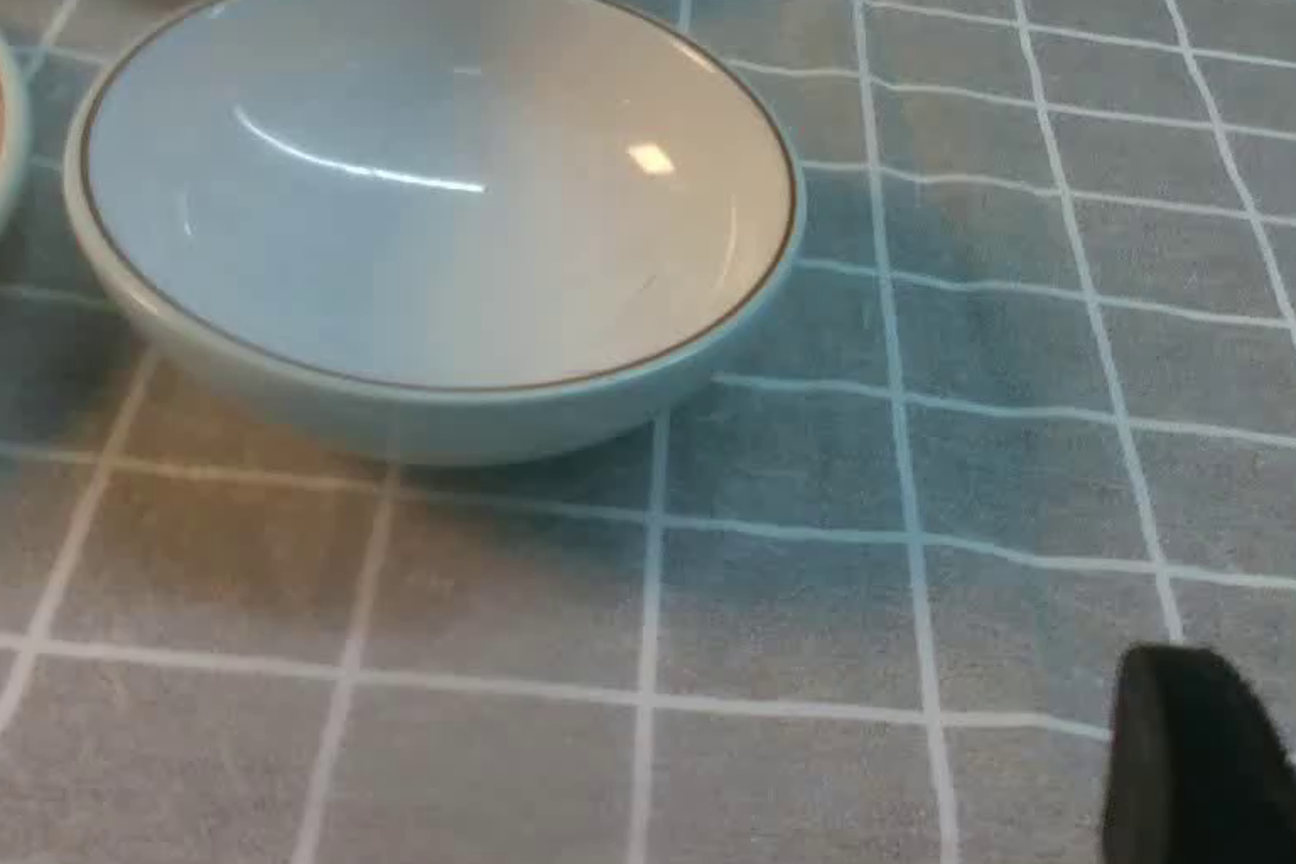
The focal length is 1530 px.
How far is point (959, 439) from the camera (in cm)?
31.2
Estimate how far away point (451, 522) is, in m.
0.276
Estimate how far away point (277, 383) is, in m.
0.240
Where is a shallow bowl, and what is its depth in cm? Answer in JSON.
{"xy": [431, 194], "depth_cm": 32.5}
